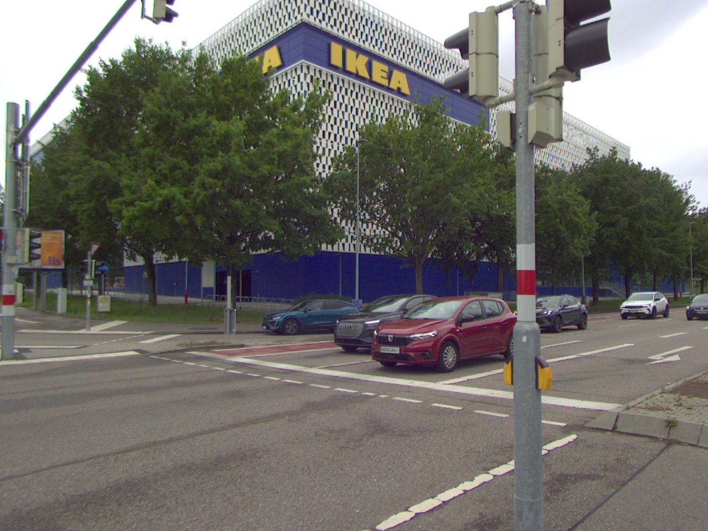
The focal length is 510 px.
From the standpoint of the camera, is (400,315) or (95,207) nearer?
(400,315)

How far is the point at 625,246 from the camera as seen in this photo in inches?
2067

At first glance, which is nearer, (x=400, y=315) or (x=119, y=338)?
(x=400, y=315)

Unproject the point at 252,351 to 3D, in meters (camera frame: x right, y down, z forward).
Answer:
(-2.68, 2.19, 13.45)

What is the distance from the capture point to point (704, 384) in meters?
6.91

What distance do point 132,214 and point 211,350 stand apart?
1590 cm

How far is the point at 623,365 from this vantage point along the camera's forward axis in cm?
1005

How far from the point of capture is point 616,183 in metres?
51.1

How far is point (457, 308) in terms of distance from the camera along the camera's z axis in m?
10.7

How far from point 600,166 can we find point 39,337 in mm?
51056

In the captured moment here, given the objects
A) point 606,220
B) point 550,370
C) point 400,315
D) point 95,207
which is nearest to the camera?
point 550,370

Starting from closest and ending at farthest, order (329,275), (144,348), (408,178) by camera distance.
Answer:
(144,348) < (408,178) < (329,275)

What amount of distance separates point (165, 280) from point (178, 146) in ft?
131

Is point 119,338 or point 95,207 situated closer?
point 119,338

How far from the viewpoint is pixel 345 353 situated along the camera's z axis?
13310mm

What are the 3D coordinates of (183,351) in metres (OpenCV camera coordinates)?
(-4.58, 2.23, 13.78)

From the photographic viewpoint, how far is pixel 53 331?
2085cm

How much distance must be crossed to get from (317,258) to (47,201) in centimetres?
2283

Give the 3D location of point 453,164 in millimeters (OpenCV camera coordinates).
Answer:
(5810, -5663, 29830)

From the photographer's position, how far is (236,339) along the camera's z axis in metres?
16.1

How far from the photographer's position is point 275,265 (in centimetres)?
4783

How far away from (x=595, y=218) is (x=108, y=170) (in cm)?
4500

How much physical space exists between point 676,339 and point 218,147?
792 inches
